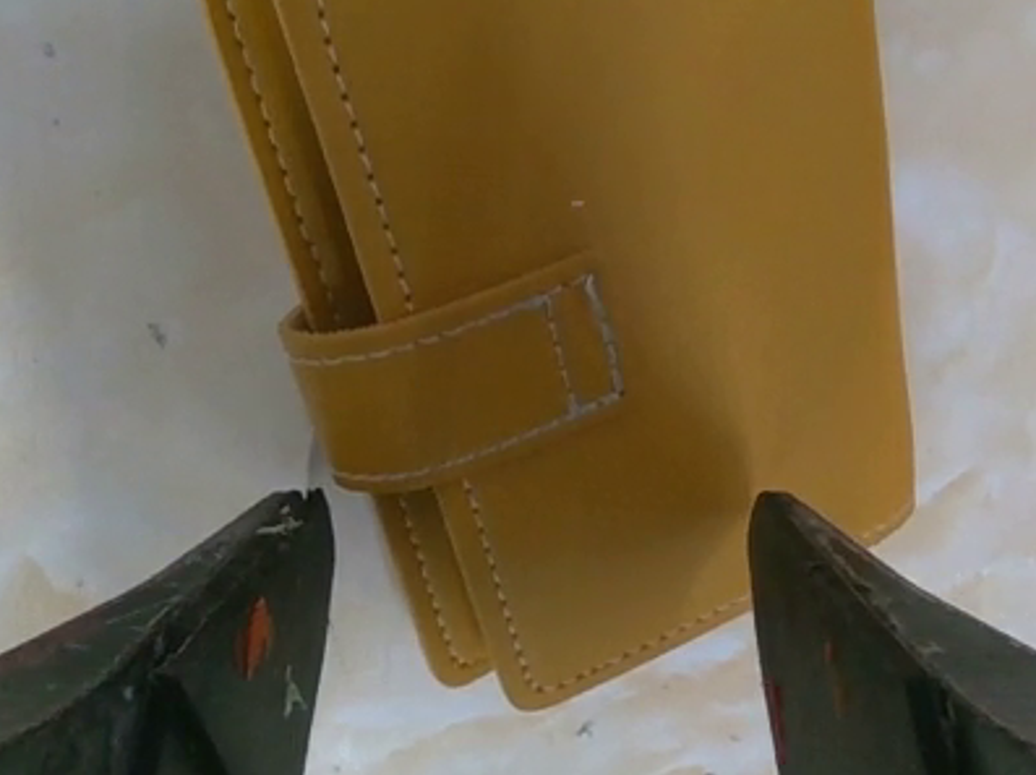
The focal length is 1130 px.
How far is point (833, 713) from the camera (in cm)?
10.0
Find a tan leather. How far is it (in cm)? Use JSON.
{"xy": [549, 53], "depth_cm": 12.2}
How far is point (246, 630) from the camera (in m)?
0.107
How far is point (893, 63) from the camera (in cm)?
16.0
